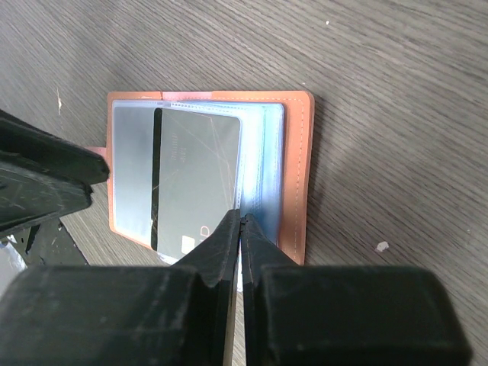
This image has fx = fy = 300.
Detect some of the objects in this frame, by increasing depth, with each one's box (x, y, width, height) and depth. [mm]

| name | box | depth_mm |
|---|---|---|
| orange leather card holder | [106, 91, 208, 174] | 127 |
| gray card | [152, 108, 89, 151] | 157 |

